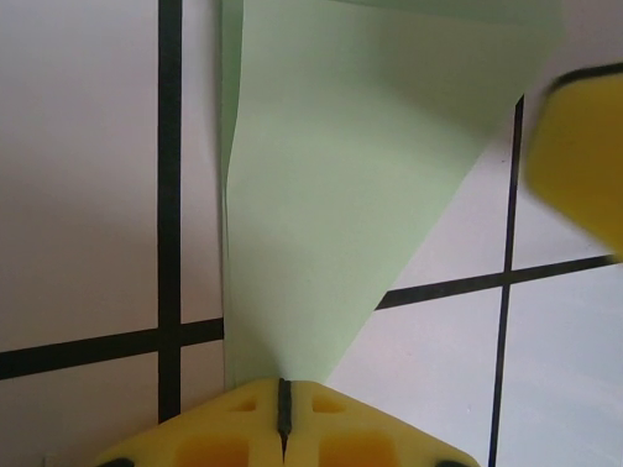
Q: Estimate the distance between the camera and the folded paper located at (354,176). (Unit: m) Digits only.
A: 0.102
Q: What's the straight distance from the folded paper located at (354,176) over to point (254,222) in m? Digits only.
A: 0.026
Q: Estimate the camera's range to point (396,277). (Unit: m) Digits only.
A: 0.114
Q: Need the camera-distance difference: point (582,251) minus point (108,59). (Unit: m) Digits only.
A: 0.099
